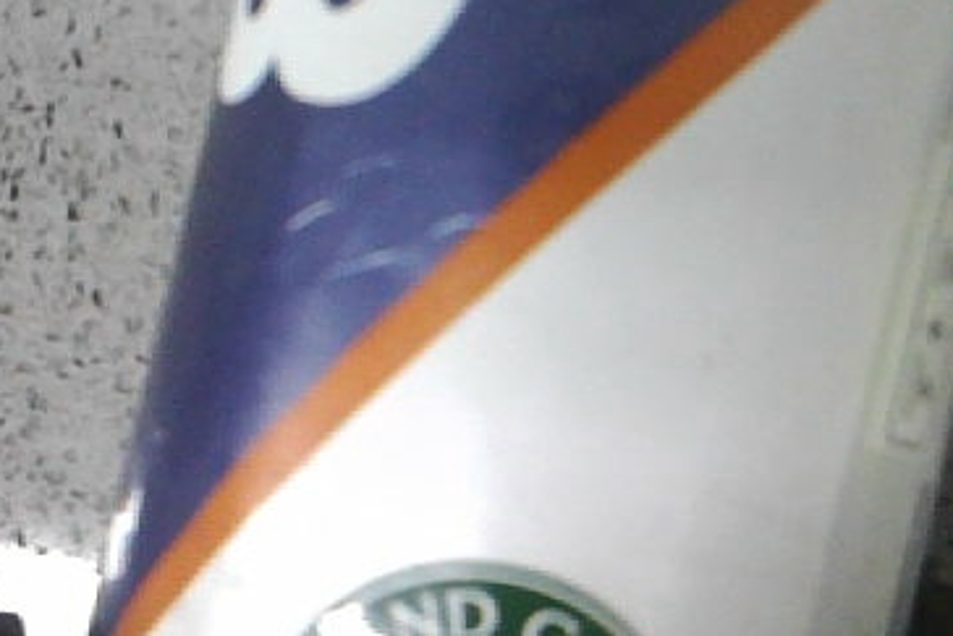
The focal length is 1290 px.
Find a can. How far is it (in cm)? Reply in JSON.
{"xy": [629, 69], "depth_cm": 8.7}
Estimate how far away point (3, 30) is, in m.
0.176
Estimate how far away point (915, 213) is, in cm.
9.0
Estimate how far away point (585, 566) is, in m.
0.087
